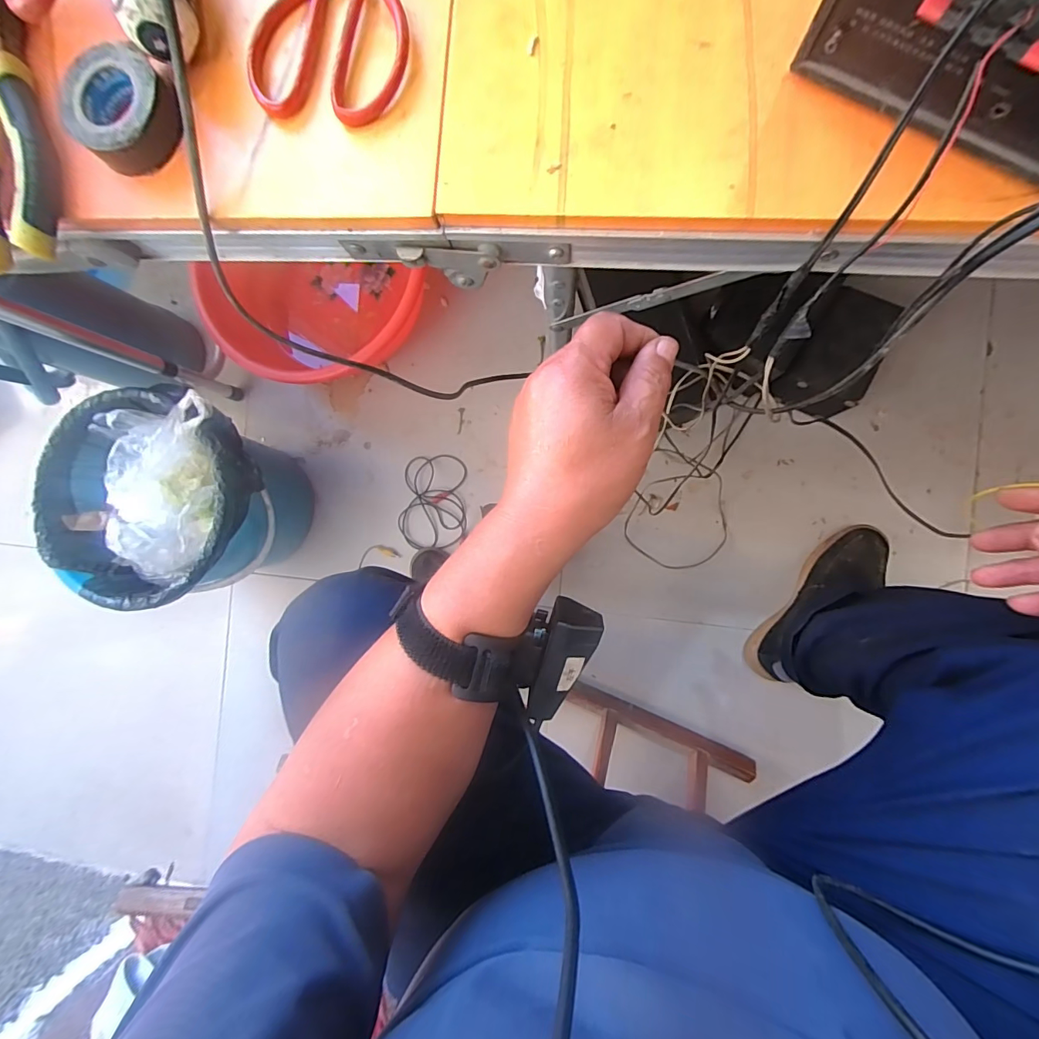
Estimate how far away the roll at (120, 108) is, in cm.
22.9
